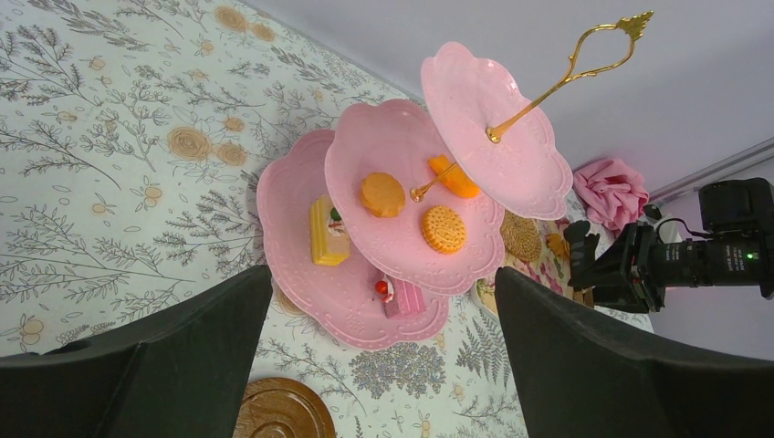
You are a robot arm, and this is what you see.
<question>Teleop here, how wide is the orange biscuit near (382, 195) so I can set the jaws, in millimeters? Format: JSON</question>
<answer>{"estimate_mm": 39}</answer>
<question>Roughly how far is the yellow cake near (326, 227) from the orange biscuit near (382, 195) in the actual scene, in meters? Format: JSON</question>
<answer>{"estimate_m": 0.082}</answer>
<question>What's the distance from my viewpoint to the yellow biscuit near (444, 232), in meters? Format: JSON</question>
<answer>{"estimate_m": 0.360}</answer>
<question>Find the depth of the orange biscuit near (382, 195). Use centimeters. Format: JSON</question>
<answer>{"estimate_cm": 33.3}</answer>
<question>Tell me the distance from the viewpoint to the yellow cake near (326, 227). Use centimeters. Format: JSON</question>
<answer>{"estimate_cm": 38.6}</answer>
